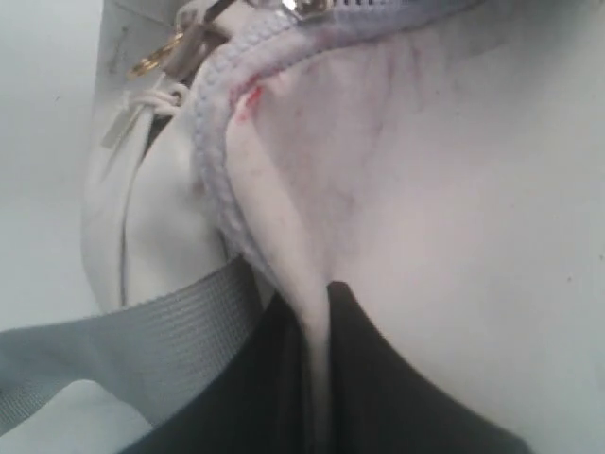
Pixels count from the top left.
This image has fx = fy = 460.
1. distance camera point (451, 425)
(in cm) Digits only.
6.1
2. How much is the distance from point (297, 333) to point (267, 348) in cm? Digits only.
0.9
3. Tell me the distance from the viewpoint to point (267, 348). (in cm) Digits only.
8.6
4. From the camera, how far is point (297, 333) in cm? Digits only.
9.3
